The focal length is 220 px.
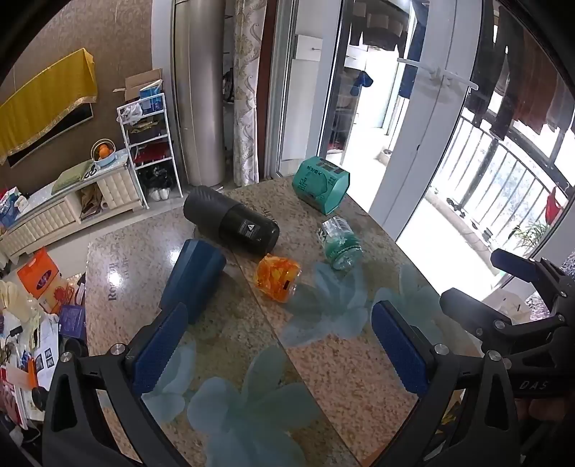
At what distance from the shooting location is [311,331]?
1.016 ft

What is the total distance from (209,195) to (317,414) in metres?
0.391

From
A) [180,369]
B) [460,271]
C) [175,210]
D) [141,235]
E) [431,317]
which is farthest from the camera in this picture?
[460,271]

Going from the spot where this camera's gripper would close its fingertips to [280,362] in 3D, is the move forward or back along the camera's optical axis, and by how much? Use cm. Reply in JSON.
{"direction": "forward", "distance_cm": 14.5}

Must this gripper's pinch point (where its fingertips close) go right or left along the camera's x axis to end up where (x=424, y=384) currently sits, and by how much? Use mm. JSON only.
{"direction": "right", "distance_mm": 51}

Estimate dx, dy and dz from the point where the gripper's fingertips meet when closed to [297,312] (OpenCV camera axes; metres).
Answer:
(0.023, 0.080, 0.198)

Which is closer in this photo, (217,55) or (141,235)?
(141,235)

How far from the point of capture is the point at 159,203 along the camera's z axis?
5.009ft

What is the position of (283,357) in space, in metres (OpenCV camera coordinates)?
(0.001, 0.168, 0.281)

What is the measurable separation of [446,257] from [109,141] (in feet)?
9.097

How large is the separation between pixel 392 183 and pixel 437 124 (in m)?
0.295

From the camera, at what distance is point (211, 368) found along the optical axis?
0.259 meters

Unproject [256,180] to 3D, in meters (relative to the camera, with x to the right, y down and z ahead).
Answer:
(-0.206, -0.454, 1.691)

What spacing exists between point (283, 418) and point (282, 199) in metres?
0.431

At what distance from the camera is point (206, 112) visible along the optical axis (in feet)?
4.051

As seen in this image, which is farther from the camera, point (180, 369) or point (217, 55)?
point (217, 55)

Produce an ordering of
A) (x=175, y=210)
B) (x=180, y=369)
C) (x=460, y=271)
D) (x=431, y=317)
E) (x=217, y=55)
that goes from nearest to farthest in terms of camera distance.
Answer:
(x=180, y=369) < (x=431, y=317) < (x=175, y=210) < (x=217, y=55) < (x=460, y=271)

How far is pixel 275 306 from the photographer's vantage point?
1.093 ft

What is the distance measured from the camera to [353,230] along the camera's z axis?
45.9 cm

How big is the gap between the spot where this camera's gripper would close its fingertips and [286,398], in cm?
21.2

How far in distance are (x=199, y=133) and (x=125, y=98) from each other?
61.7 centimetres

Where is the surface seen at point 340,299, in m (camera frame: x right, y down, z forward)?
(0.097, 0.101, 0.350)

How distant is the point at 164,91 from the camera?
42.15 inches

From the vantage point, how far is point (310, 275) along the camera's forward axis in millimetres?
375

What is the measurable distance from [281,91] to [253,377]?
5.159 feet

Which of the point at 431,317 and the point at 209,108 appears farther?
the point at 209,108

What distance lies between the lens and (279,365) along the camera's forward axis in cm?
27.3
